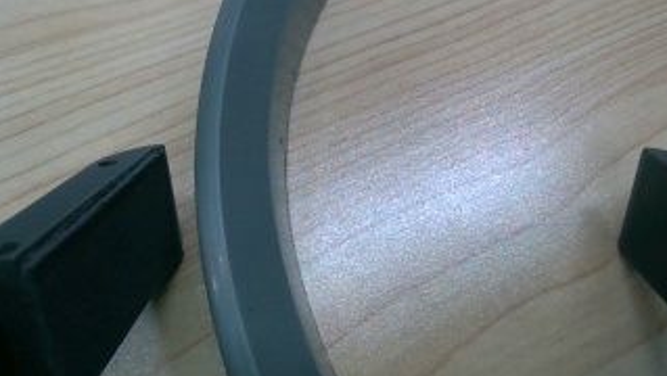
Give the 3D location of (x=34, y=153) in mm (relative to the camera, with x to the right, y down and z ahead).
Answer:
(-68, -8, 109)

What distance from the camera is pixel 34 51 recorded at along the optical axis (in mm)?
120

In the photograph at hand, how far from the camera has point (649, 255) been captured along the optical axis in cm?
7.6

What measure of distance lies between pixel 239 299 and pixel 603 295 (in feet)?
0.236

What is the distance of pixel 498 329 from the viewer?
8.8 centimetres

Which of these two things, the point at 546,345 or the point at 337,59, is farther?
the point at 337,59

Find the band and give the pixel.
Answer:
[245,241]

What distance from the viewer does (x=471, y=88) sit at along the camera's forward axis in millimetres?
109

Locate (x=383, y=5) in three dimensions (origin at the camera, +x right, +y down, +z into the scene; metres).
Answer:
(0.014, -0.049, 0.119)

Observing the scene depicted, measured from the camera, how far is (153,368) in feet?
0.296

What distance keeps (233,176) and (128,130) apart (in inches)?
1.71

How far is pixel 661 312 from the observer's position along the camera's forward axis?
0.087 meters

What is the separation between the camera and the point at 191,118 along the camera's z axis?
110 mm

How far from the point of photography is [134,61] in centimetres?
11.7

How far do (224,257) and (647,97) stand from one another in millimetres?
105
